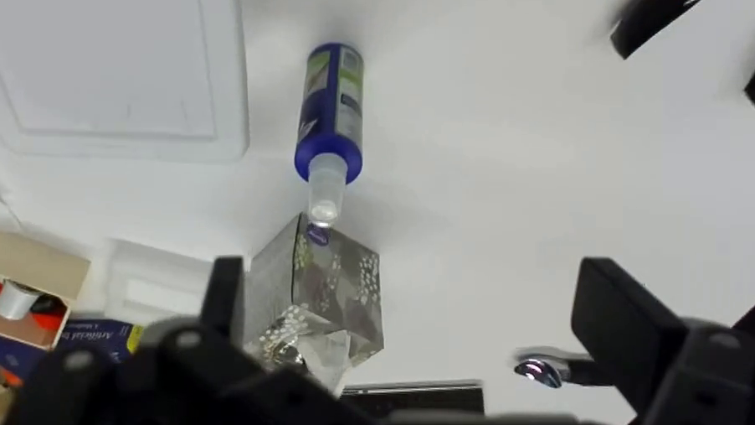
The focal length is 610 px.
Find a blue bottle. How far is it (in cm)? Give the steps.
Location: (331, 118)
Edge pixels: (298, 135), (361, 135)
Size in pixels = 361 - 298 = 63 px
Physical size ≈ 4.6 cm
Distance = focal length * physical size / size in pixels = 610 * 4.6 / 63 = 44.5 cm
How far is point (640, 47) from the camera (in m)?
0.51
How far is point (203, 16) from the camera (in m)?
0.40
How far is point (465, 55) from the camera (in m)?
0.53
